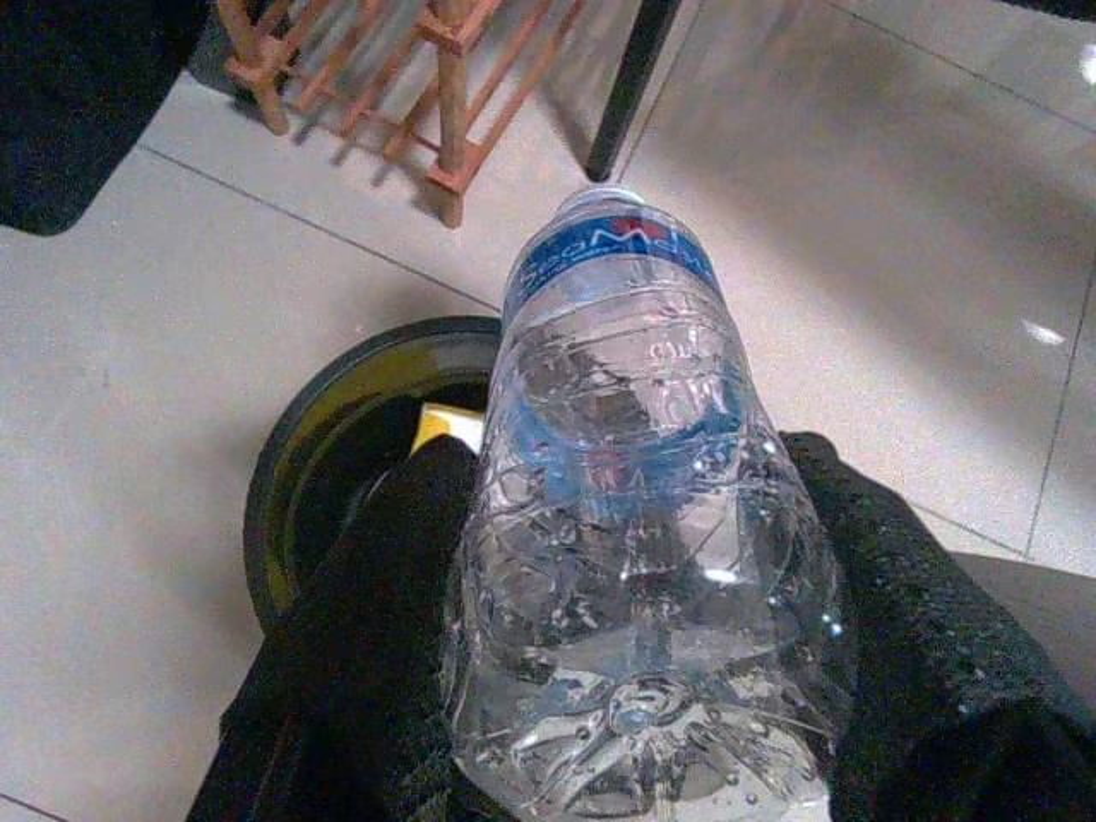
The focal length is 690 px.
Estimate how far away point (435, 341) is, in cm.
42.9
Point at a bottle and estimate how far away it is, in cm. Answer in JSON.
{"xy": [648, 655], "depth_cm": 6.8}
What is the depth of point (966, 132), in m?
0.81
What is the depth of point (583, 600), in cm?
6.9
